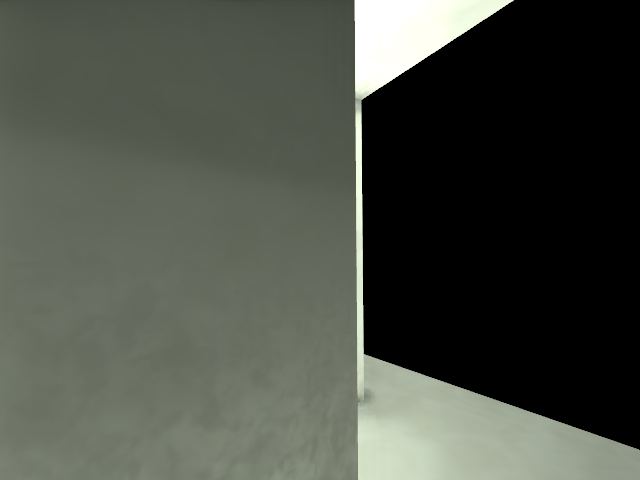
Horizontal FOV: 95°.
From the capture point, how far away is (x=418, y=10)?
172.4 cm

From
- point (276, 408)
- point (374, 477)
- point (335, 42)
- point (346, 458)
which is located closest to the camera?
point (276, 408)

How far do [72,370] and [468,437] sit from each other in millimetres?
2299

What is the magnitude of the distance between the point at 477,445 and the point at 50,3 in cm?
249.4

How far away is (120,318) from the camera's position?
0.358m

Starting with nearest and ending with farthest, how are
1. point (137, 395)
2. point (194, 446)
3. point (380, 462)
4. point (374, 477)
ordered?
1. point (137, 395)
2. point (194, 446)
3. point (374, 477)
4. point (380, 462)

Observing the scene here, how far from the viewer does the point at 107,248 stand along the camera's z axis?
356 millimetres

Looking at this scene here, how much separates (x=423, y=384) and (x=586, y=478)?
1293mm

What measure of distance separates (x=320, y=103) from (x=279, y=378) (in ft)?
1.644

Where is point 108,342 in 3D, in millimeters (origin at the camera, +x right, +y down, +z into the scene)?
(-252, 122, 350)

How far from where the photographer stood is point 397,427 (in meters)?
2.014

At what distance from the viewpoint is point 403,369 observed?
315.1 cm

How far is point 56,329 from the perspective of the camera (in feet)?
1.063

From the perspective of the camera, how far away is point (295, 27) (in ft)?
1.785

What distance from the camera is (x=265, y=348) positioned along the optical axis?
465 millimetres

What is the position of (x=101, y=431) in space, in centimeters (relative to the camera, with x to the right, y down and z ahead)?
(-25.4, 22.2, 34.0)

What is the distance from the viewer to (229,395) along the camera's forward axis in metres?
0.428

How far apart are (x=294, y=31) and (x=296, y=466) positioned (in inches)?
29.93

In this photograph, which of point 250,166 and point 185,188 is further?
point 250,166

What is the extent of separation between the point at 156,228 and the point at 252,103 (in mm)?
252

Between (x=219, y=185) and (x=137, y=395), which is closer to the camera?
(x=137, y=395)

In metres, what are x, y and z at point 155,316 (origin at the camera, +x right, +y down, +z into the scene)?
(-0.213, 0.099, 0.380)

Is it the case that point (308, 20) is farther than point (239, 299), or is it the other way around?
point (308, 20)
